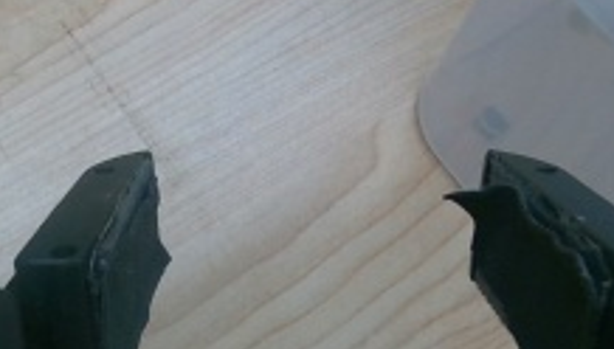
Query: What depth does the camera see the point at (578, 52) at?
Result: 14.3 cm
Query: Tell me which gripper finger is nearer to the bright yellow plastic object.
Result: The plastic object isn't yellow; it's translucent and pale greyish.
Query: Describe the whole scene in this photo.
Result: Two dark gripper fingers reach in from the lower left and lower right over a light wooden surface with visible grain. A translucent, pale plastic object with a rounded corner is partly in view at the upper right. The rest of the surface is empty.
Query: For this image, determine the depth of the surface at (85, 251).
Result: 7.6 cm
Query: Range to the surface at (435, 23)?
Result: 24.0 cm
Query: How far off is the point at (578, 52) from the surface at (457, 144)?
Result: 6.4 cm
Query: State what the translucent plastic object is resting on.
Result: It is resting on a light wooden surface.
